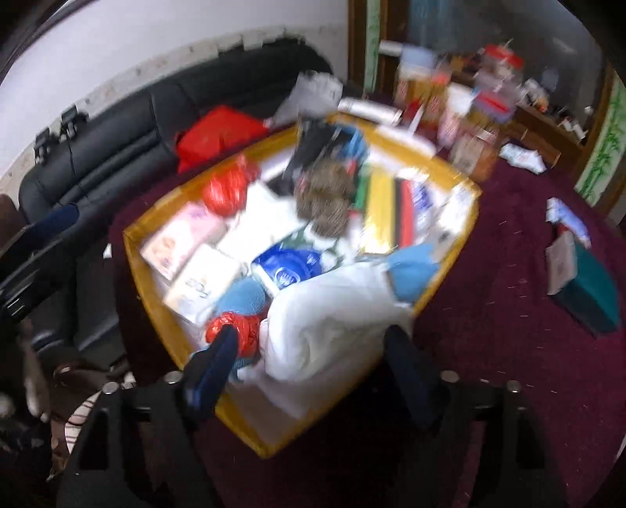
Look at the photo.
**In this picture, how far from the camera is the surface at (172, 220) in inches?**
about 8.4 inches

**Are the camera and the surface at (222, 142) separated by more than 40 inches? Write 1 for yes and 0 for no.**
0

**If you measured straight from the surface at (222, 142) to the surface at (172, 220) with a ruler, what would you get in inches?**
about 23.2 inches

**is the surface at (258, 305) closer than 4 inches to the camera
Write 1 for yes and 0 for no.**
0

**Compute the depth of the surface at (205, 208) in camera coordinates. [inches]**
about 9.0 inches

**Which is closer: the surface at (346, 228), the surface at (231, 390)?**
the surface at (231, 390)

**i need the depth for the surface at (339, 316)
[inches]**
about 5.2 inches

